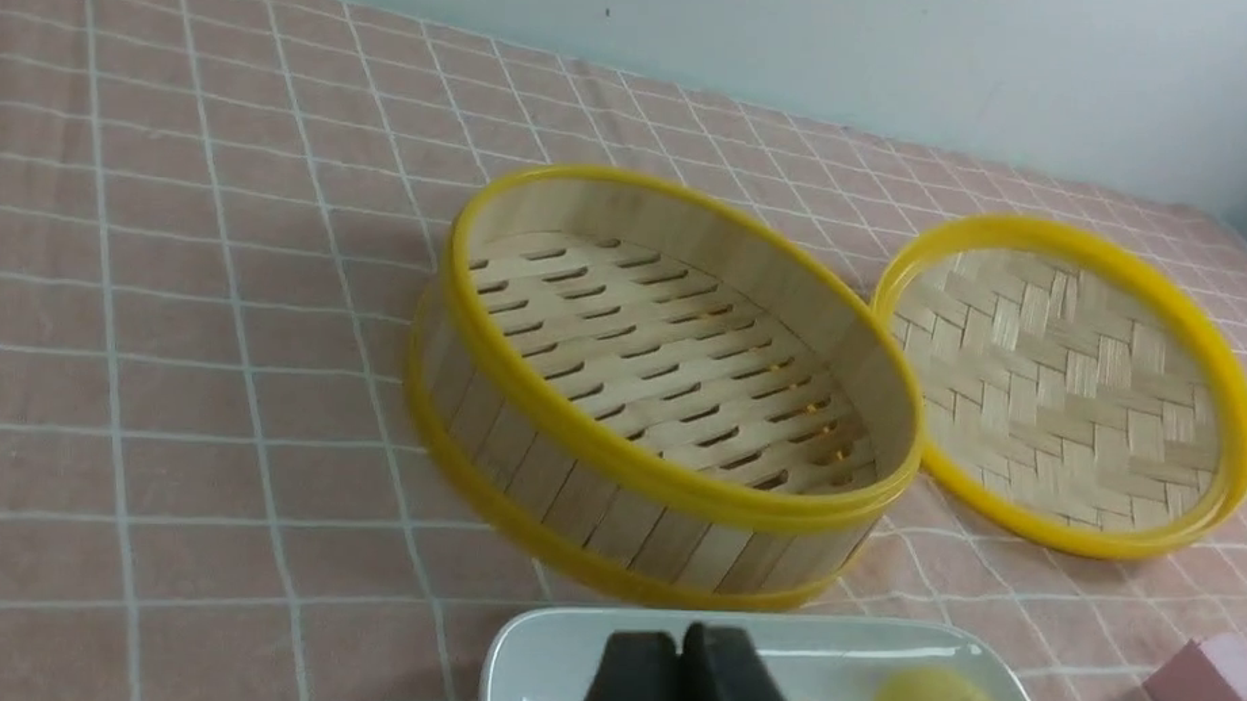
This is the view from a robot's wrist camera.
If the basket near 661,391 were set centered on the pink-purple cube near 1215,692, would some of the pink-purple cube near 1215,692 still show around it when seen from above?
no
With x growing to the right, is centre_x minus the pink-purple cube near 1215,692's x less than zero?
yes
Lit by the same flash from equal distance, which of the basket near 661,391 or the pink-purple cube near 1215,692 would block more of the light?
the basket
